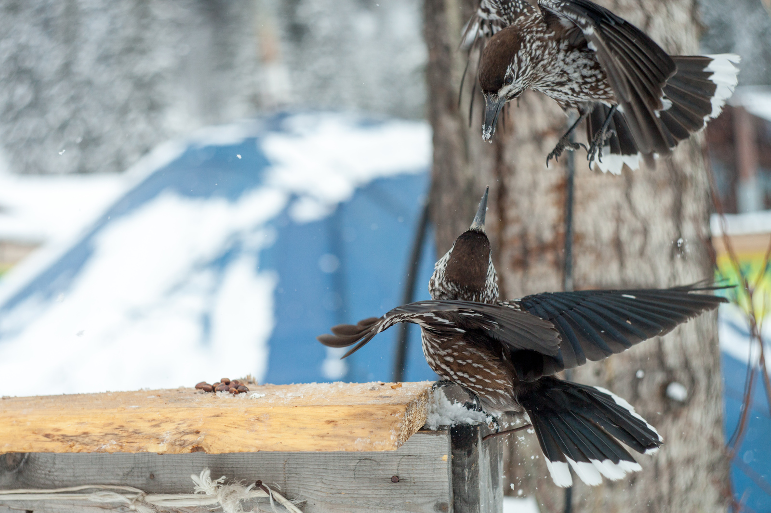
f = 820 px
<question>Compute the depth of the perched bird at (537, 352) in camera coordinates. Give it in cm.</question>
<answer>About 58.8 cm.</answer>
